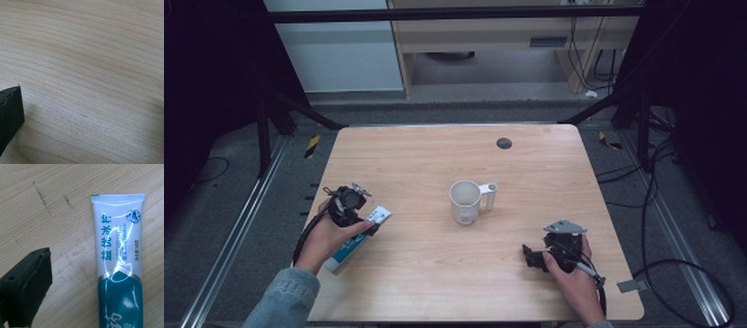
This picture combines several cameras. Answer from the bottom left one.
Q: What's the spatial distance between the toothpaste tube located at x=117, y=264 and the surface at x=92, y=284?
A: They're about 3.3 cm apart.
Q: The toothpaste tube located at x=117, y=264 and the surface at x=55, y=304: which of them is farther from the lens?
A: The surface at x=55, y=304, I'd say.
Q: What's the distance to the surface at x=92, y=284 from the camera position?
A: 14.0 cm from the camera.
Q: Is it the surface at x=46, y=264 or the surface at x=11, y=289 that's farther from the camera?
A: The surface at x=46, y=264 is deeper.
